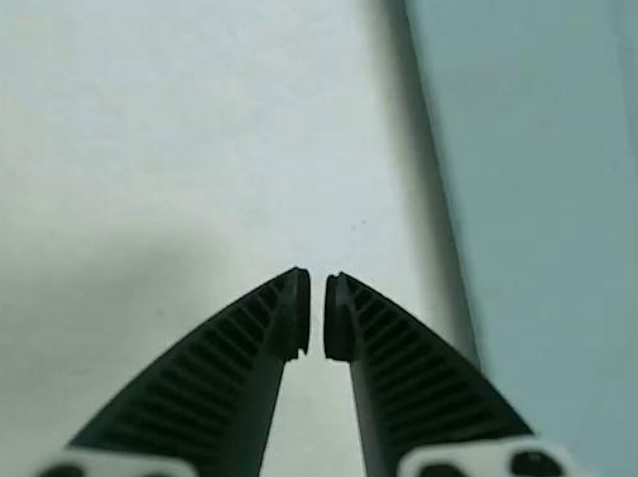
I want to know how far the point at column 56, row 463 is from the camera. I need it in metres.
roughly 0.081 metres
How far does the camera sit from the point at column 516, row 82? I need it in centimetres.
roughly 17.4 centimetres
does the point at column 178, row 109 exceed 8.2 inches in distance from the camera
no
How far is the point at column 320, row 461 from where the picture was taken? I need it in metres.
roughly 0.190 metres
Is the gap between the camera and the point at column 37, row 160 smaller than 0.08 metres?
no
